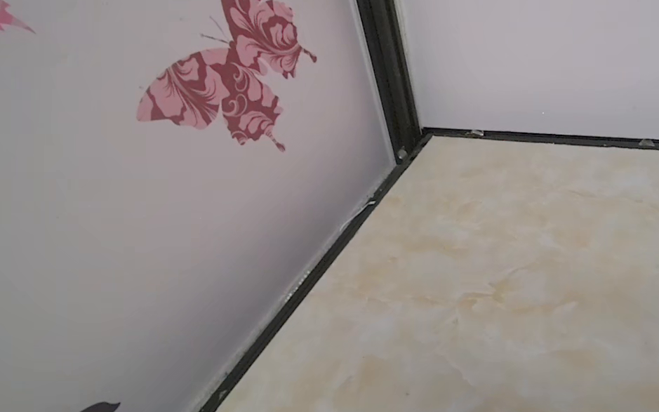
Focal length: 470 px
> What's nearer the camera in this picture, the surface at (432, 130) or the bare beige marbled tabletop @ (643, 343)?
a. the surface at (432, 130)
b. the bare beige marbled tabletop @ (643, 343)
b
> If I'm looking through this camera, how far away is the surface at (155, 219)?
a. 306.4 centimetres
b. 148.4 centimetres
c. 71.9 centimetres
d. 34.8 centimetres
d
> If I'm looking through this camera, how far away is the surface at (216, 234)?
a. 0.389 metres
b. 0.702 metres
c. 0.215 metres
a
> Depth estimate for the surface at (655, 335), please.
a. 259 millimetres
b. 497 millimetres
a
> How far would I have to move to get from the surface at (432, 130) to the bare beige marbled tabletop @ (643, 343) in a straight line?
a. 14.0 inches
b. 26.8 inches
a
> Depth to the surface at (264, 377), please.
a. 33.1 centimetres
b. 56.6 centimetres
a
